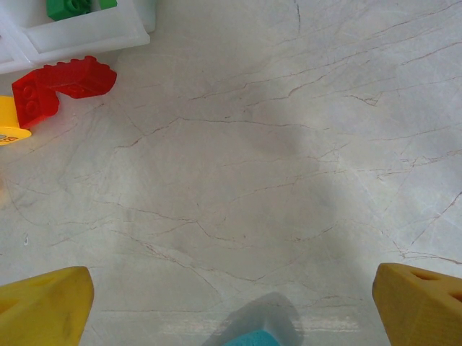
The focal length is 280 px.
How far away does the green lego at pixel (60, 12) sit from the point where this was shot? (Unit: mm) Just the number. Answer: 242
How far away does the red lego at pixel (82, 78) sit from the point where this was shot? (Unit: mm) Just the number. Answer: 233
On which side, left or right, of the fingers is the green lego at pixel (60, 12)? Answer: left
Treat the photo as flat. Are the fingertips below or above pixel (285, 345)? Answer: above
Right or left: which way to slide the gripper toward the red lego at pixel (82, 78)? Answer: left
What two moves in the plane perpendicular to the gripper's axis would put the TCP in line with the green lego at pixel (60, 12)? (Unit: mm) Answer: left: 147 / up: 91
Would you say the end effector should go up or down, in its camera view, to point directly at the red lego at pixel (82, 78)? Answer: up
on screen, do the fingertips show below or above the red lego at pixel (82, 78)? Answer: below
